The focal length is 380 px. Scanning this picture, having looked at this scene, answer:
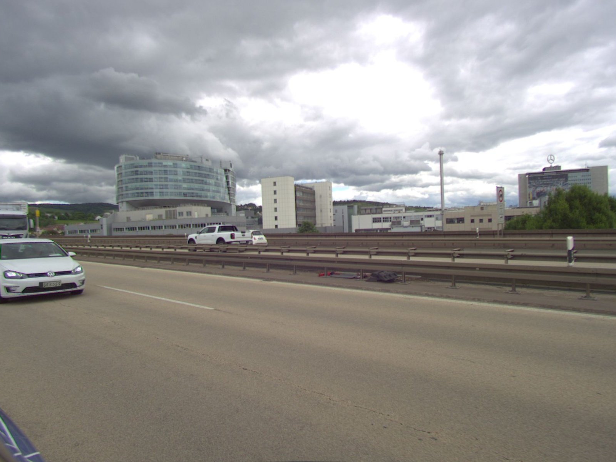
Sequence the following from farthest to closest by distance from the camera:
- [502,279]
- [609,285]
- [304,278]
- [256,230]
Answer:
[256,230], [304,278], [502,279], [609,285]

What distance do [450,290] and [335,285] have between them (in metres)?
3.03

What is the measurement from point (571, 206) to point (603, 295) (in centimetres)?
2481

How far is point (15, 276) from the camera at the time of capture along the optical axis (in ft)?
31.4

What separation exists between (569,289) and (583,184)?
25.9m

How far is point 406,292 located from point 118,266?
14637mm

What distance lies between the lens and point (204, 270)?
1514 centimetres

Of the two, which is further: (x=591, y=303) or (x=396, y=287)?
(x=396, y=287)

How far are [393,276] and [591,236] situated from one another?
51.9 feet

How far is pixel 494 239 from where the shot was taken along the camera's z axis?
71.6 feet

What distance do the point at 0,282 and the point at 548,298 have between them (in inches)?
489

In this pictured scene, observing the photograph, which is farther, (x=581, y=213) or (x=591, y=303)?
(x=581, y=213)

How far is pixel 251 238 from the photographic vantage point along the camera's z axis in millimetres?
22784

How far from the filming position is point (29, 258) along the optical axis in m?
10.2

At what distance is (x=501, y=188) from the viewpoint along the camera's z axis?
877 inches

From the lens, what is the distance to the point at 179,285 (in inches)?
430

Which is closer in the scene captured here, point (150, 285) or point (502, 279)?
point (502, 279)

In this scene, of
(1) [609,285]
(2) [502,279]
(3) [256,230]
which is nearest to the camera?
(1) [609,285]

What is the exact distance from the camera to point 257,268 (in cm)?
1461

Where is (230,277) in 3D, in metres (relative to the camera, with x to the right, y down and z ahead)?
(-2.64, 1.53, 13.00)

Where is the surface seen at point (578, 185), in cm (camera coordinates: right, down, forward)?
(1969, -319, 2813)

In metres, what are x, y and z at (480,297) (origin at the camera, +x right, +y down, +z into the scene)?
(3.59, 1.34, 8.04)

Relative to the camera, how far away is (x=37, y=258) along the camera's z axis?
1022cm
